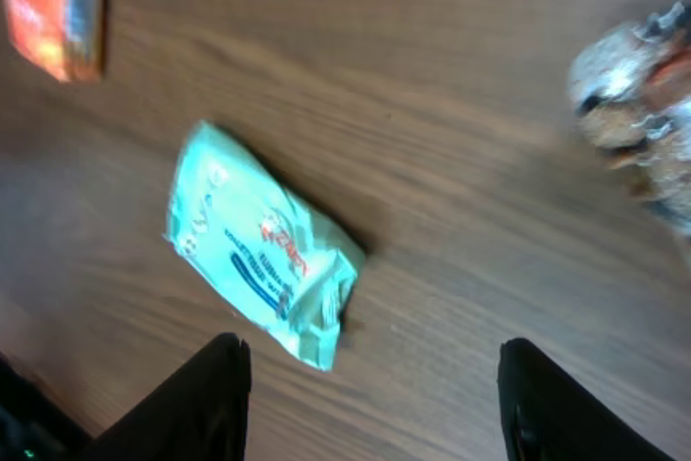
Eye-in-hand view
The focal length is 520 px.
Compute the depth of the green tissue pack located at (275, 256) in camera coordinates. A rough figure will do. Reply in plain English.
The distance from the camera to the green tissue pack located at (275, 256) is 24 centimeters.

